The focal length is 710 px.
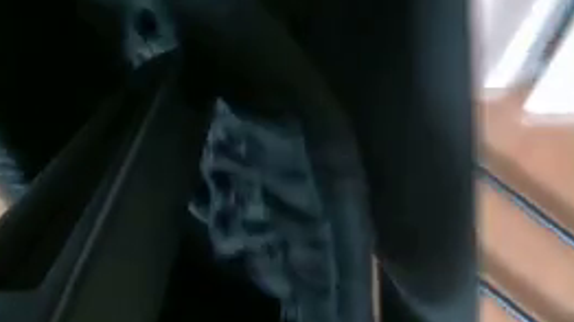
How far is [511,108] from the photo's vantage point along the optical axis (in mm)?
1321

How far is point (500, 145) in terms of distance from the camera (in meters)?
1.289

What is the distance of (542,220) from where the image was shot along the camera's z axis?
1222mm

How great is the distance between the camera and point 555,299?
1183 millimetres

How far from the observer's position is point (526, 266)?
120.7 cm
